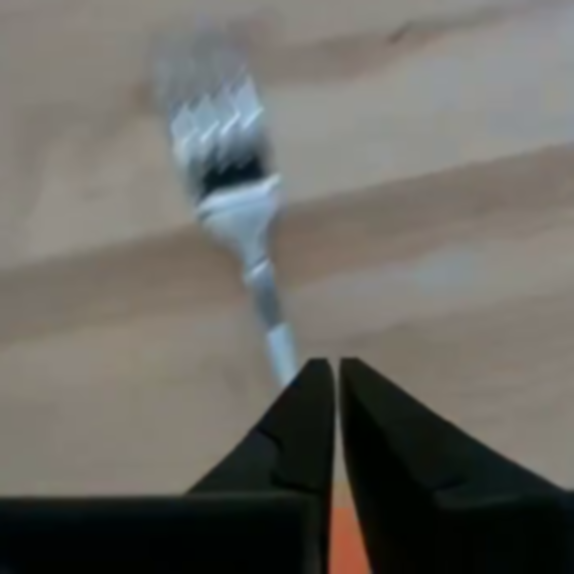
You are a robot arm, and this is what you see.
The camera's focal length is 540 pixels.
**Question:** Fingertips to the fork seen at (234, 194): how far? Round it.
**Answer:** 8cm

